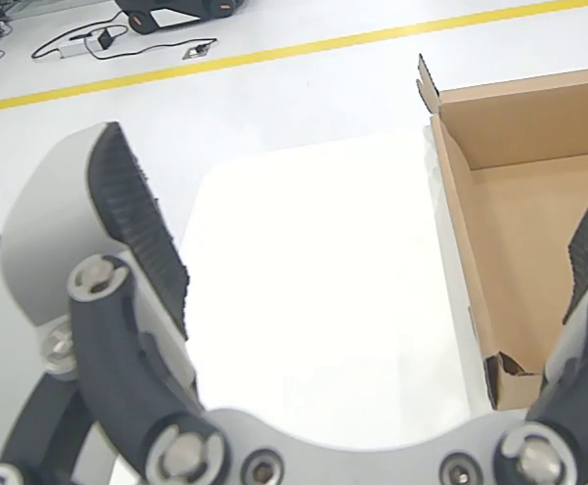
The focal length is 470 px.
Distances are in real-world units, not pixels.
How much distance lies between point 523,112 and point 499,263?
0.445ft

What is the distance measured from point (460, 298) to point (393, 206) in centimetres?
10.4

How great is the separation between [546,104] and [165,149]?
165.9 centimetres

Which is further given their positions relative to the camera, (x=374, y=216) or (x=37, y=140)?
(x=37, y=140)

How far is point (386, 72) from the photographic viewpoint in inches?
69.70

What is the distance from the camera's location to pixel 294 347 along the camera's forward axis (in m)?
0.353

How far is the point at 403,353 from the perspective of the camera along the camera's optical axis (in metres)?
0.328

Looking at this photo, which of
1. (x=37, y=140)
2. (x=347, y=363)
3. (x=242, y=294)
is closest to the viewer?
(x=347, y=363)

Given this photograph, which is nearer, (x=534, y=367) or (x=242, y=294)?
(x=534, y=367)

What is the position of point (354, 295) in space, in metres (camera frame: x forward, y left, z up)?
(0.365, -0.046, -0.040)

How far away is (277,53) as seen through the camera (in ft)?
6.825

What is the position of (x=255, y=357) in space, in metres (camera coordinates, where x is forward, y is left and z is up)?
(0.357, 0.026, -0.079)

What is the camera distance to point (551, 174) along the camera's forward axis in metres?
0.372

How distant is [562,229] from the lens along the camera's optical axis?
0.337 m

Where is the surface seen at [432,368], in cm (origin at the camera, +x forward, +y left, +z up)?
(31.8, -9.1, -8.2)

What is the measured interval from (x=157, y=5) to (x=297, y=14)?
2.481 feet

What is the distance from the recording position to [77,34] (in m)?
2.760

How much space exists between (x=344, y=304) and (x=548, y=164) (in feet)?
0.699

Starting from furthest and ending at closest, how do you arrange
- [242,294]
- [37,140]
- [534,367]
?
[37,140], [242,294], [534,367]

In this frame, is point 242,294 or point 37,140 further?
point 37,140

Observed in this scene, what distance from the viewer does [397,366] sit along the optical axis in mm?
325

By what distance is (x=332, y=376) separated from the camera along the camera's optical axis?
333mm

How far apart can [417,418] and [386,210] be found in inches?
6.72
